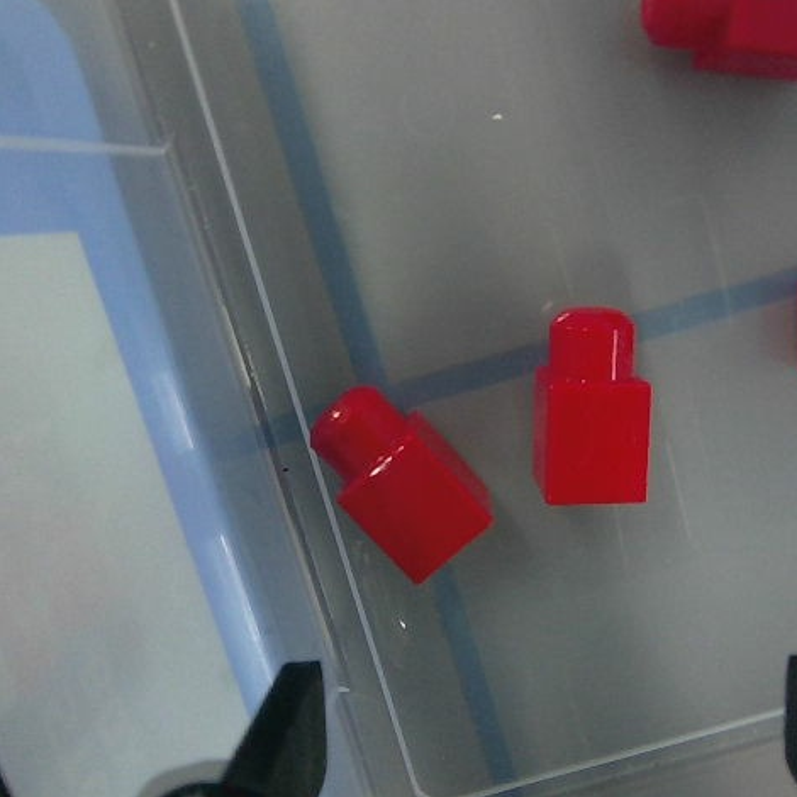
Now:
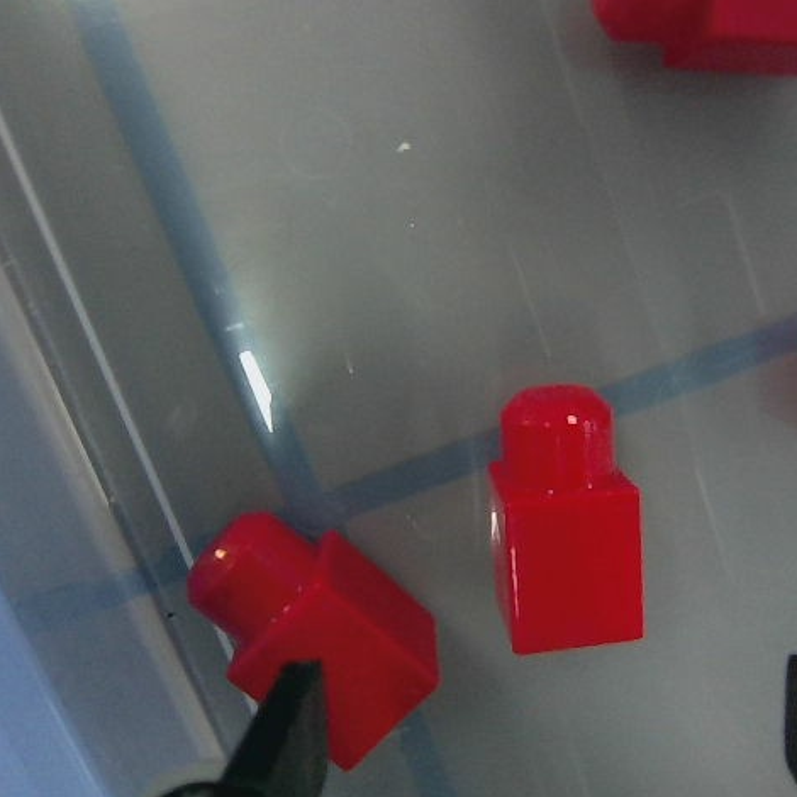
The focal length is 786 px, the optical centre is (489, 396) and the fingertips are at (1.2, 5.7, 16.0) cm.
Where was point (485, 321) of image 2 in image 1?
[543, 257]
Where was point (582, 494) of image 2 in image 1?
[607, 384]
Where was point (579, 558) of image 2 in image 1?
[600, 433]
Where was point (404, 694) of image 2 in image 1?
[464, 527]
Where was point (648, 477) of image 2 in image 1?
[659, 387]
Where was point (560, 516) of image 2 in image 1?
[589, 399]
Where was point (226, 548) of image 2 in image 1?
[340, 410]
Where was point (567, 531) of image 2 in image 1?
[593, 411]
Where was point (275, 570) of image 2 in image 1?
[376, 429]
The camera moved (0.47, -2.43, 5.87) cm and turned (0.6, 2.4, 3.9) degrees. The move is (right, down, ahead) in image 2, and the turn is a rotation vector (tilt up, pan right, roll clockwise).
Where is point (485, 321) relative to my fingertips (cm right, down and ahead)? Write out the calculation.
Same point in image 1: (543, 257)
Lens distortion: small
Without the rotation = (543, 257) rotated by (-0.6, -2.4, -3.9) degrees = (501, 263)
Disparity in y = 263 - 321 = -58 px
Pixels from centre = 263 - 396 = -133 px
Depth = (focal length * move down - pixels from centre * move ahead) / disparity = (786 * (-2.43) - (-133) * 5.87) / (-58) = (-1909.98 - (-780.71)) / (-58) = -1129.27 / (-58) = 19.5 cm
Right of the camera = (x - centre x) * depth / focal length = (485 - 489) * 19.5 / 786 = -0.1 cm
Down from the camera = (y - centre y) * depth / focal length = (321 - 396) * 19.5 / 786 = -1.9 cm
From the fingertips = (right, down, depth) - fingertips = (-0.1, -1.9, 19.5) - (1.2, 5.7, 16.0) = (-1.3, -7.6, 3.5) cm
Is that point where the fingertips would close? no
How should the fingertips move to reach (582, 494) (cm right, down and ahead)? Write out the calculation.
Same point in image 1: (607, 384)
Lens distortion: small
Without the rotation = (607, 384) rotated by (-0.6, -2.4, -3.9) degrees = (573, 385)
Disparity in y = 385 - 494 = -109 px
Pixels from centre = 385 - 396 = -11 px
Depth = (focal length * move down - pixels from centre * move ahead) / disparity = (786 * (-2.43) - (-11) * 5.87) / (-109) = (-1909.98 - (-64.57)) / (-109) = -1845.41 / (-109) = 16.9 cm
Right of the camera = (x - centre x) * depth / focal length = (582 - 489) * 16.9 / 786 = 2.0 cm
Down from the camera = (y - centre y) * depth / focal length = (494 - 396) * 16.9 / 786 = 2.1 cm
From the fingertips = (right, down, depth) - fingertips = (2.0, 2.1, 16.9) - (1.2, 5.7, 16.0) = (0.8, -3.6, 0.9) cm
Is that point where the fingertips would close? no
